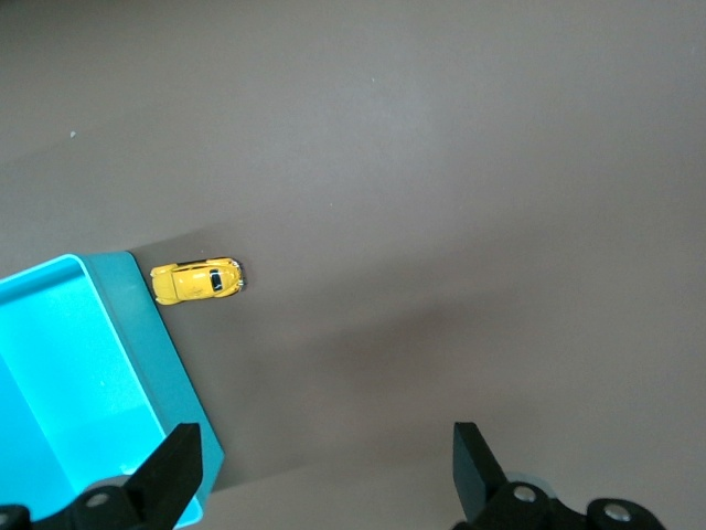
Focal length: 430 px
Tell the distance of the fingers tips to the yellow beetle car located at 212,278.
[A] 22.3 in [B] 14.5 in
[B]
